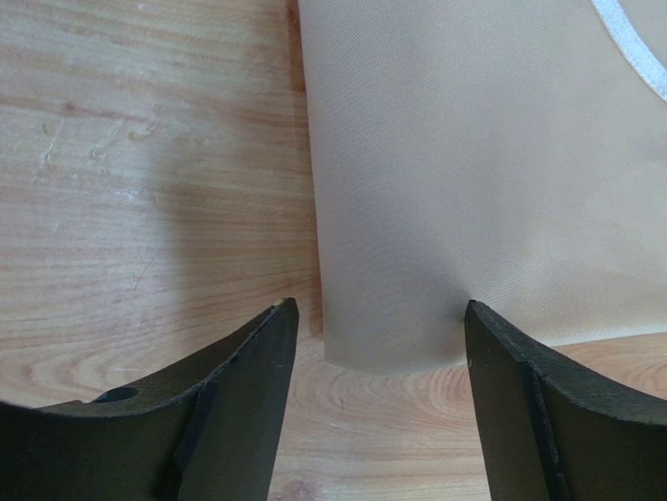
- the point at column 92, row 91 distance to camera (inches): 5.2
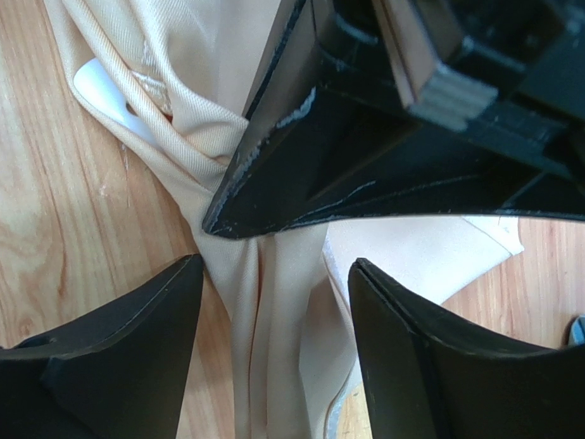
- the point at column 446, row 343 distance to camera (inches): 2.8
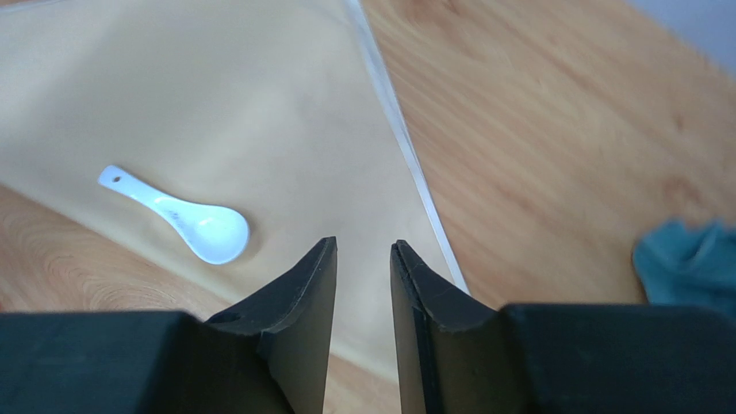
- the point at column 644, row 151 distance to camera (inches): 13.8
